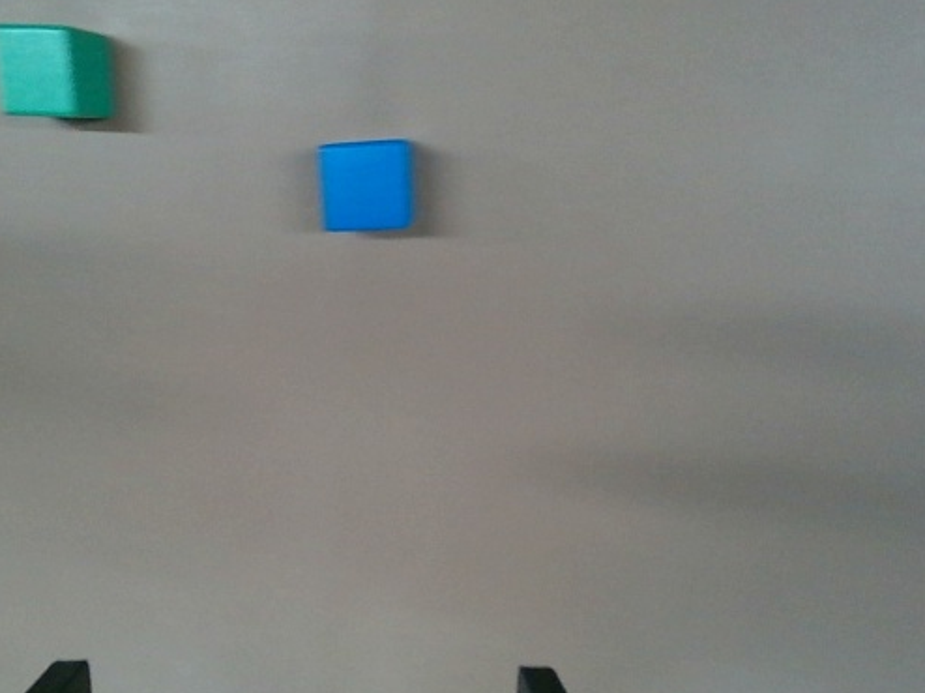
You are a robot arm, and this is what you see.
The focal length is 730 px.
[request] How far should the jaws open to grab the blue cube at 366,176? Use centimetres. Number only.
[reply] 5.5
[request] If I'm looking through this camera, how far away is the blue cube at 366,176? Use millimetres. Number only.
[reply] 418
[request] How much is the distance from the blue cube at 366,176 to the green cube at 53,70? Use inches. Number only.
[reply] 7.7
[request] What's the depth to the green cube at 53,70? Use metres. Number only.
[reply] 0.425
